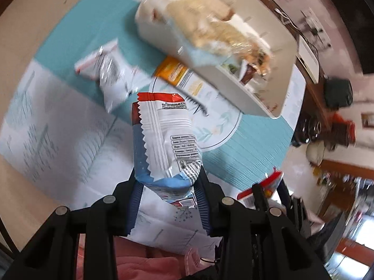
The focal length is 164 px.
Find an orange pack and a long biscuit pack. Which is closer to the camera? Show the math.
Orange pack: at (175, 72), depth ≈ 26.3 cm
Long biscuit pack: at (165, 140), depth ≈ 9.0 cm
Compare the depths: 9.0 < 26.3
Closer: long biscuit pack
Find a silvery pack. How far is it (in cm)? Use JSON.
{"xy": [111, 74], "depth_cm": 21.2}
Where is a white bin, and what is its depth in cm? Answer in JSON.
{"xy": [157, 37], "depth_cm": 21.9}
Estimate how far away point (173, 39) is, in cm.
20.4
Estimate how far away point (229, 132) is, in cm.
31.2
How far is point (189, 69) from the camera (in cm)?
26.3
